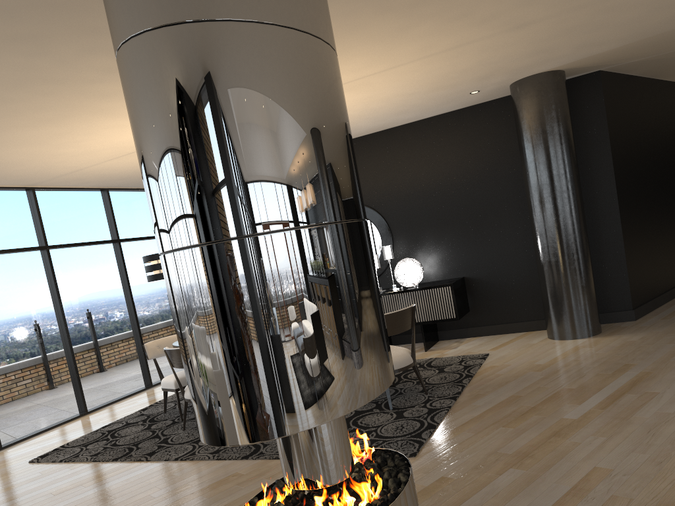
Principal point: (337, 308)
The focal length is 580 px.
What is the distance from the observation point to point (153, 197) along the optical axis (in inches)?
66.3

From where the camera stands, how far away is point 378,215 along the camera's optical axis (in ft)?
24.5

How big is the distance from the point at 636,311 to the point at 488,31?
3768 mm

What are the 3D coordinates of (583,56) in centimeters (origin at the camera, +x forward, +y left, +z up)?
(550, -233, 238)

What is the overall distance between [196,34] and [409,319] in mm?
3582

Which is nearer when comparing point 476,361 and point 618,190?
point 476,361

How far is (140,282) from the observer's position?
807 centimetres

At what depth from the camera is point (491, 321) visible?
7.12m

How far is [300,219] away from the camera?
1729 mm

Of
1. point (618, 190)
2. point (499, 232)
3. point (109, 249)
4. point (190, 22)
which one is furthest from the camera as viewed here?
point (109, 249)

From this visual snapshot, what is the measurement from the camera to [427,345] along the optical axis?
6959mm

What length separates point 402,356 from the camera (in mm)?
4956

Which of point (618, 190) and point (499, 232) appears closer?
point (618, 190)

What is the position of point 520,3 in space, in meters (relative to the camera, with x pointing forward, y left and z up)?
(3.78, -1.19, 1.98)

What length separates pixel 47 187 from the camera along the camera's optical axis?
6.88 metres

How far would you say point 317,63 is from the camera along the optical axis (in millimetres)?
1844

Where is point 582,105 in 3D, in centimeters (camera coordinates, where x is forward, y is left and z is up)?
(631, -265, 221)

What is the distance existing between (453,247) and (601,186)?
5.79 feet

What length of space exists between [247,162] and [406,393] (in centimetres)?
384

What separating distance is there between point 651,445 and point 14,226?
6488 mm

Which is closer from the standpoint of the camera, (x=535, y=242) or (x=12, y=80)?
(x=12, y=80)

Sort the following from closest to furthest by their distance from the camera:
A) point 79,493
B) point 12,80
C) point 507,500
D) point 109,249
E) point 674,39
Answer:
point 507,500 → point 12,80 → point 79,493 → point 674,39 → point 109,249

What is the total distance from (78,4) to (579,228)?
4978 mm
